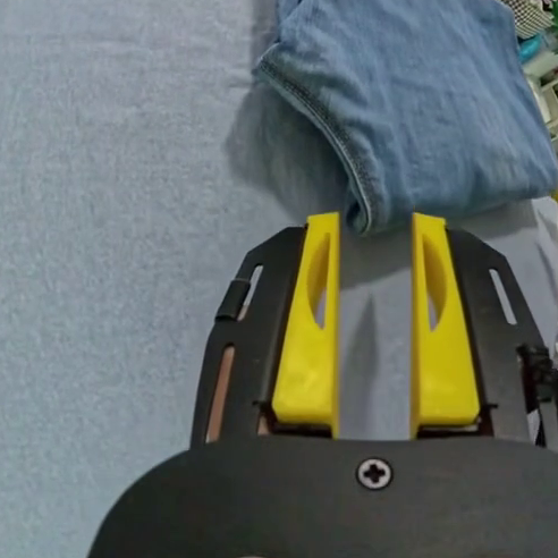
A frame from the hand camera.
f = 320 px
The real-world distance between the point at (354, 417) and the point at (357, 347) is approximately four centimetres.
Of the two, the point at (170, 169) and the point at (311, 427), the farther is the point at (170, 169).
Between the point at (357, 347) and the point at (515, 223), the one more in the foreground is the point at (357, 347).
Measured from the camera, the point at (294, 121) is twenty centimetres away.
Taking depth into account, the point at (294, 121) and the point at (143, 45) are eleven centimetres apart.
